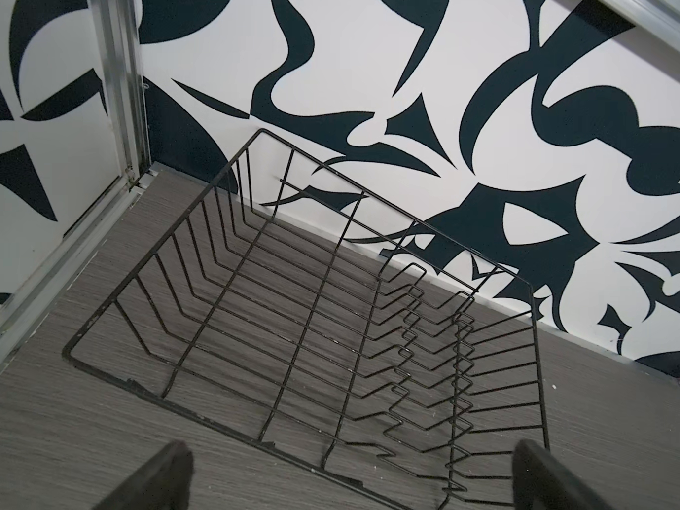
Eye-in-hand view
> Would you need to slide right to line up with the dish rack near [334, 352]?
No.
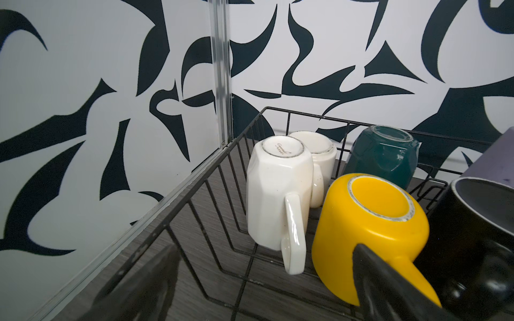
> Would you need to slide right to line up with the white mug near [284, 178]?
Yes.
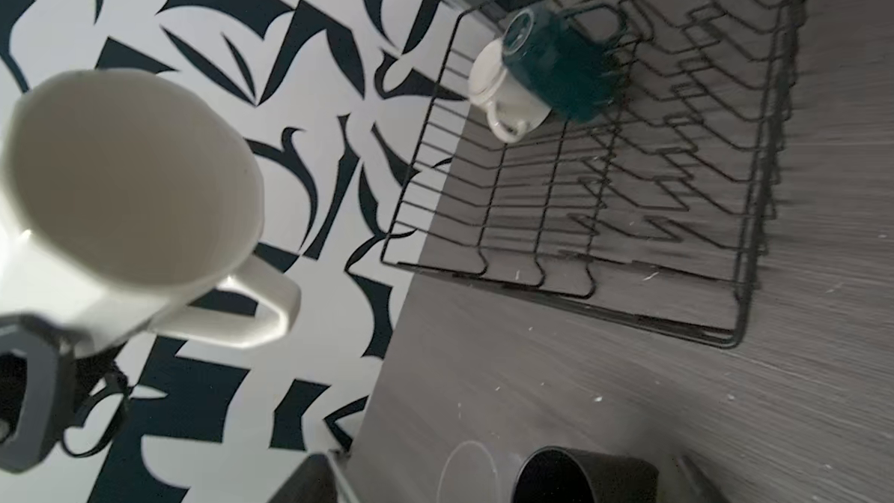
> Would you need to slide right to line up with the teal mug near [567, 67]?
Yes.
